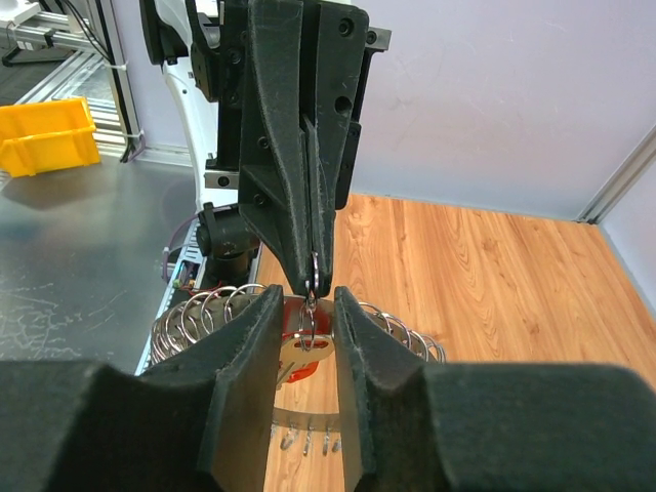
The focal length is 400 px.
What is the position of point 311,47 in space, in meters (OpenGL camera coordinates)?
(-0.006, 0.083, -0.168)

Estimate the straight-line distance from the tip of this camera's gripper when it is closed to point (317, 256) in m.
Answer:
0.015

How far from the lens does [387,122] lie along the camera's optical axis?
0.780 metres

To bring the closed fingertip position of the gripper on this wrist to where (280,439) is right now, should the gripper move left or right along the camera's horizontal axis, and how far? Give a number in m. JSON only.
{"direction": "left", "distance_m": 0.048}

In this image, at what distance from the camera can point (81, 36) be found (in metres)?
1.088

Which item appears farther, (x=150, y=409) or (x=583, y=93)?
(x=583, y=93)

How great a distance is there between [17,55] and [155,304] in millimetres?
961

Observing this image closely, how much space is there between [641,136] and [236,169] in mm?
890

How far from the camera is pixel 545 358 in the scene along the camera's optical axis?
2.032ft

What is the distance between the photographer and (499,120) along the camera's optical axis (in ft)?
2.514

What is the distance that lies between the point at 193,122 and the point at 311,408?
397mm

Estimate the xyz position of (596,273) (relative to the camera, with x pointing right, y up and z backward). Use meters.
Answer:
(0.527, -0.058, -0.768)

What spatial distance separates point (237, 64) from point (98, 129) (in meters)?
0.822

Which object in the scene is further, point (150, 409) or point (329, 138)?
point (329, 138)

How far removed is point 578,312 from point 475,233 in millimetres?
227

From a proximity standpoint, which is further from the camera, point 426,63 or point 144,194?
point 144,194

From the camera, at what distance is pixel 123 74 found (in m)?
0.708

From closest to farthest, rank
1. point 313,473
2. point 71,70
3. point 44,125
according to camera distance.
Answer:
point 313,473 → point 44,125 → point 71,70

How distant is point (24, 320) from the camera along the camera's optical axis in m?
0.539

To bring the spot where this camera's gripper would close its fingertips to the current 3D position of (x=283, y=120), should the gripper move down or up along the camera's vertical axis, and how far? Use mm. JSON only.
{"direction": "up", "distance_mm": 70}

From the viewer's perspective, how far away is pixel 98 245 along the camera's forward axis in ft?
2.113

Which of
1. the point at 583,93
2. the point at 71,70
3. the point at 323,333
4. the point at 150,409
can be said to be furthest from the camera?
the point at 71,70

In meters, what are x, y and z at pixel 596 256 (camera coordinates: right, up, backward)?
(0.550, -0.027, -0.801)

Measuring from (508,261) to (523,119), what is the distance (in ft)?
0.905

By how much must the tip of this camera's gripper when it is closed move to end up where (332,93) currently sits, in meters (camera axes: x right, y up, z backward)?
(0.010, 0.083, -0.020)

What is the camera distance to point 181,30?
17.30 inches

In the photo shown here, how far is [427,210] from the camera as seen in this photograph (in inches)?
32.43
